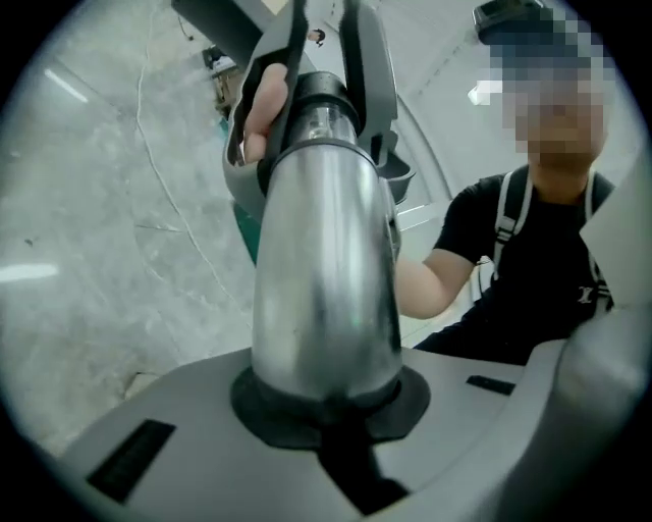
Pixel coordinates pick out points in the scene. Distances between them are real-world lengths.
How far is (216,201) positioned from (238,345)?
866 mm

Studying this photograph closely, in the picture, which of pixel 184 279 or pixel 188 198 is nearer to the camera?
pixel 184 279

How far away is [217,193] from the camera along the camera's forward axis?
2.932ft

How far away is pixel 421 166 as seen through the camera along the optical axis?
2.16 m

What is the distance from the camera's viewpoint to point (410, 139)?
2.09 meters

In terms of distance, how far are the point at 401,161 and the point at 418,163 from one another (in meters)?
3.00

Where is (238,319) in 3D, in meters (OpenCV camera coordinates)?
(-0.417, 0.305, 0.665)

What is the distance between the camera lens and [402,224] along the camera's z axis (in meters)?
2.22

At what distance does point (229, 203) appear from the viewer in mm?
1074

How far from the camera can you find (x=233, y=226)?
102.5 centimetres

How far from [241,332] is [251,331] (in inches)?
3.43

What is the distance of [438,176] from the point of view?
2.06 metres

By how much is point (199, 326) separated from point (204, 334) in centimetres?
3.4

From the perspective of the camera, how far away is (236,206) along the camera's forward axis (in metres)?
1.14

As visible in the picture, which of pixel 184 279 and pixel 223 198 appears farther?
pixel 223 198

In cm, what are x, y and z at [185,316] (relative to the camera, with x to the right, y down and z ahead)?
(-43.5, 18.7, 36.9)

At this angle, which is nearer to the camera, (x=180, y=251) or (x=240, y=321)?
(x=180, y=251)
